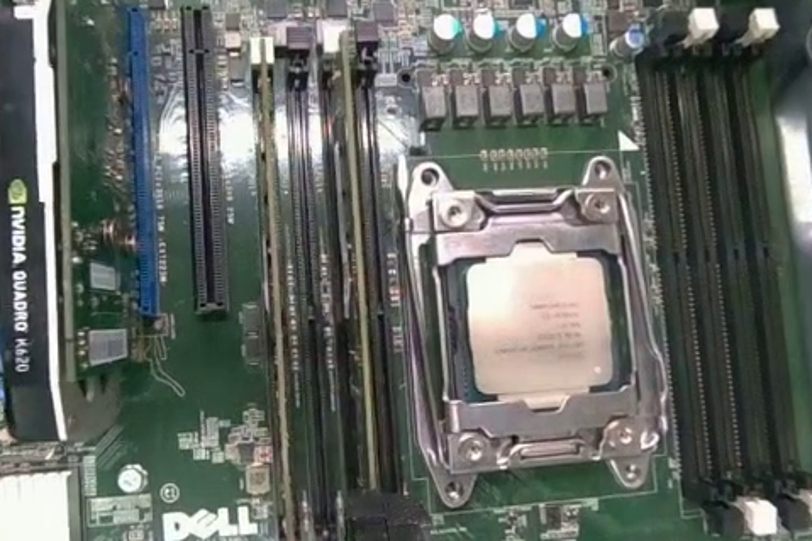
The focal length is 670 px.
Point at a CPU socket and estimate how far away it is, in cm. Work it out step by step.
Pixel: (533, 348)
Edge pixels: (406, 336), (649, 314)
Size in the image = sqrt((649 - 406)**2 + (336 - 314)**2) = 244 px
Physical size ~ 7.7 cm
Depth = focal length * physical size / size in the image = 670 * 7.7 / 244 = 21.1 cm
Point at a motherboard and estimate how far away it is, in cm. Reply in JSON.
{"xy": [250, 189], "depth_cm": 20.1}
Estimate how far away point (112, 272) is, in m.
0.156
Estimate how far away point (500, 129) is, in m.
0.210
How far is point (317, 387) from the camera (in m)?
0.196
